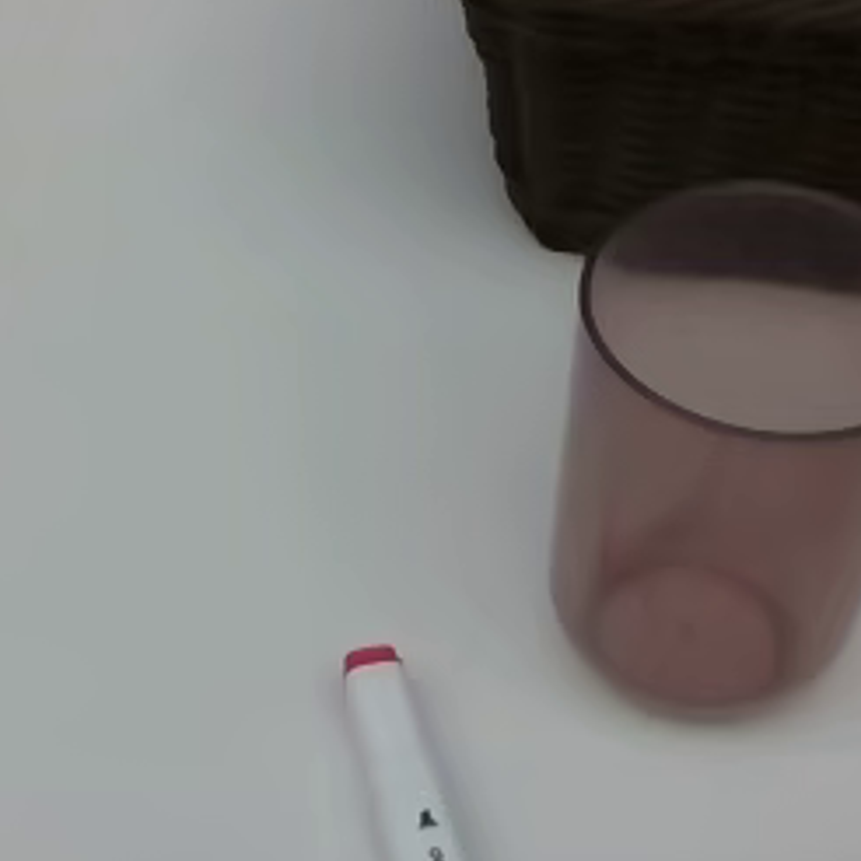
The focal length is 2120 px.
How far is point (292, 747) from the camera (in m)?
0.404
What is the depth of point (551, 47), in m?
0.436
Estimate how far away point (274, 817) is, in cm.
39.5
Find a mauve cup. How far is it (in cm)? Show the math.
Location: (771, 334)
Edges: (620, 684), (823, 192)
Apparent size = √((823 - 620)² + (684 - 192)²) = 532 px
Actual size ≈ 9.8 cm
Depth = focal length · actual size / apparent size = 2120 · 9.8 / 532 = 39.1 cm
